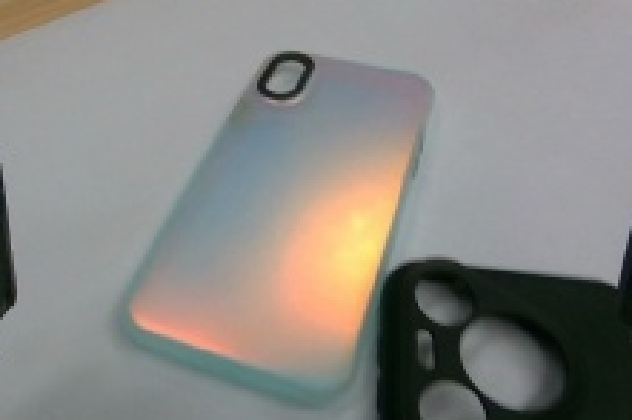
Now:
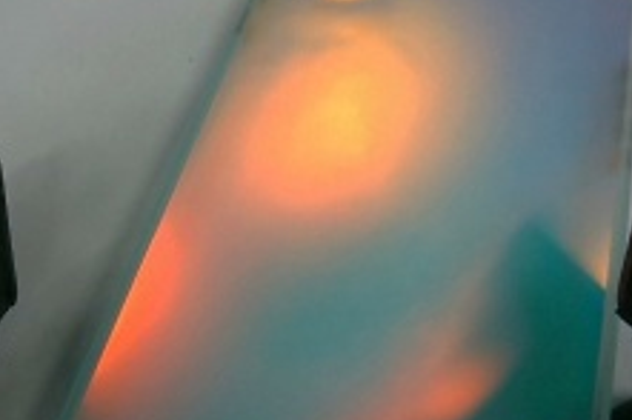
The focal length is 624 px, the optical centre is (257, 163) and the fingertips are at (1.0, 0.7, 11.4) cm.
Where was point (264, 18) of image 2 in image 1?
[241, 116]
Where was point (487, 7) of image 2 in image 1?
[351, 108]
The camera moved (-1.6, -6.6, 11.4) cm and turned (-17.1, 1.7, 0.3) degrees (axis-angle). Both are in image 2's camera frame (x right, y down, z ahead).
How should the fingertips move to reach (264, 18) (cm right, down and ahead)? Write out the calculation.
Same point in image 1: (241, 116)
Lens distortion: small
Corrected for the turn = (241, 116) rotated by (17.1, -1.7, -0.3) degrees = (220, -82)
Parallax in y = -82 - 18 = -100 px
Pixels from centre = -82 - 163 = -245 px
Depth = (focal length * move down - pixels from centre * move ahead) / parallax = (624 * (-6.6) - (-245) * 11.4) / (-100) = (-4118.4 - (-2793)) / (-100) = -1325.4 / (-100) = 13.3 cm
Right of the camera = (x - centre x) * depth / focal length = (264 - 257) * 13.3 / 624 = 0.1 cm
Down from the camera = (y - centre y) * depth / focal length = (18 - 163) * 13.3 / 624 = -3.1 cm
From the fingertips = (right, down, depth) - fingertips = (0.1, -3.1, 13.3) - (1.0, 0.7, 11.4) = (-0.9, -3.8, 1.9) cm
Between the fingers? no
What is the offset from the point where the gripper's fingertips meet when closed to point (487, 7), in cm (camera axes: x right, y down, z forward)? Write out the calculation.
Same point in image 1: (351, 108)
Lens distortion: small
Corrected for the turn = (351, 108) rotated by (17.1, -1.7, -0.3) degrees = (338, -91)
Parallax in x = 338 - 487 = -149 px
Pixels from centre = 338 - 257 = 81 px
Depth = (focal length * move right - pixels from centre * move ahead) / parallax = (624 * (-1.6) - 81 * 11.4) / (-149) = (-998.4 - 923.4) / (-149) = -1921.8 / (-149) = 12.9 cm
Right of the camera = (x - centre x) * depth / focal length = (487 - 257) * 12.9 / 624 = 4.8 cm
Down from the camera = (y - centre y) * depth / focal length = (7 - 163) * 12.9 / 624 = -3.2 cm
From the fingertips = (right, down, depth) - fingertips = (4.8, -3.2, 12.9) - (1.0, 0.7, 11.4) = (3.8, -3.9, 1.5) cm
Between the fingers? no
